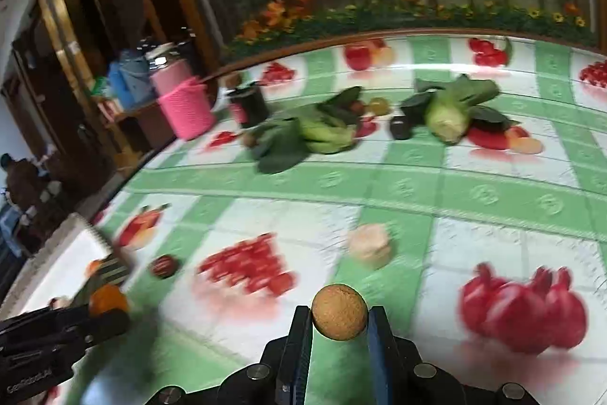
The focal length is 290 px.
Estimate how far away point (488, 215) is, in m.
0.199
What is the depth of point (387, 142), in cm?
29.5
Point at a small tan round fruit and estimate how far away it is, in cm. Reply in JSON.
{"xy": [338, 308], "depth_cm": 11.2}
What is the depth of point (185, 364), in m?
0.171
